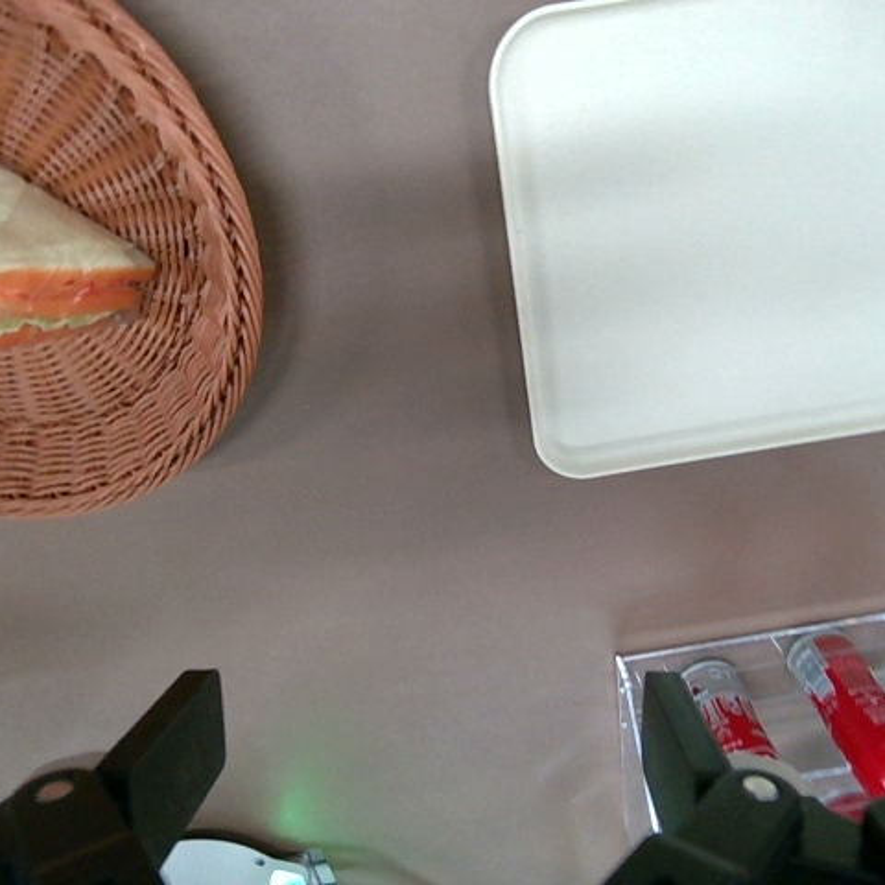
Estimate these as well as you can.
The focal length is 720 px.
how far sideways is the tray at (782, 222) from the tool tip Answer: Right 7.0 inches
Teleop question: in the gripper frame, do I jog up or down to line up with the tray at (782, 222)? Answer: Up
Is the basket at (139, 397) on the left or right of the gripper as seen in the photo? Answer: Left
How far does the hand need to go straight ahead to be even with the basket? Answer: Around 10.3 inches
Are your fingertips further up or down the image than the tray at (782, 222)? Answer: Down
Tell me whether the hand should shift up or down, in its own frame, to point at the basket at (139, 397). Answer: Up
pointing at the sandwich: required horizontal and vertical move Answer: Left 7.1 inches; up 4.2 inches
